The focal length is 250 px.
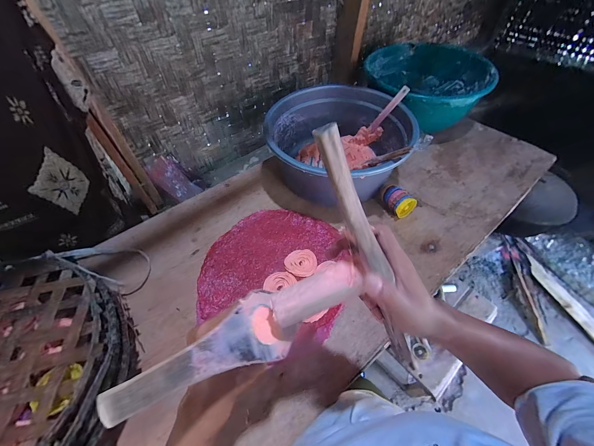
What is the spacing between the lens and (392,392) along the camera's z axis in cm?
117.1

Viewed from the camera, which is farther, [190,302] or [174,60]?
[174,60]

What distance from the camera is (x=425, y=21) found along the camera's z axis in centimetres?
113.0

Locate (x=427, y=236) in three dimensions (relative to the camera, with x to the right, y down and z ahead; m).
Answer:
(0.343, 0.036, 0.663)

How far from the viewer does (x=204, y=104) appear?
77.9 cm

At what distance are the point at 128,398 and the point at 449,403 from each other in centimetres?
142.6

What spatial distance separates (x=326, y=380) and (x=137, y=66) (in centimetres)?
82.5

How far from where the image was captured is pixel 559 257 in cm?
144.0

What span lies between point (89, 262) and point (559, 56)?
2.28 meters

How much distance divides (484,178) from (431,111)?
0.26 metres

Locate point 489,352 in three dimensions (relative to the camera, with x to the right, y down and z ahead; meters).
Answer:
(0.213, 0.143, 0.279)

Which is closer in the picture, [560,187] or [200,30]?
[200,30]

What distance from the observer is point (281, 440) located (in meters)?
0.43

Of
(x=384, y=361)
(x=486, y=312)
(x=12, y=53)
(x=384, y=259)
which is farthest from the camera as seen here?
(x=384, y=361)

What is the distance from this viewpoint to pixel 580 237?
139.3 cm

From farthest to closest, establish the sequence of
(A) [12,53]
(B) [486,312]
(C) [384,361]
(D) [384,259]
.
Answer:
1. (C) [384,361]
2. (B) [486,312]
3. (A) [12,53]
4. (D) [384,259]

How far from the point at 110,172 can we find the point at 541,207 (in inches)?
76.98

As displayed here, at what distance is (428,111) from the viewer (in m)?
0.80

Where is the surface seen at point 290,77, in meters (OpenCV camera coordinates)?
(-0.022, -0.526, 0.913)

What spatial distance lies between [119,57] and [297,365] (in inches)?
30.80

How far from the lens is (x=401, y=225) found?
68.9 centimetres

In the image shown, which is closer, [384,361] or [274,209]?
[274,209]

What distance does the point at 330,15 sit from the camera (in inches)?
32.96
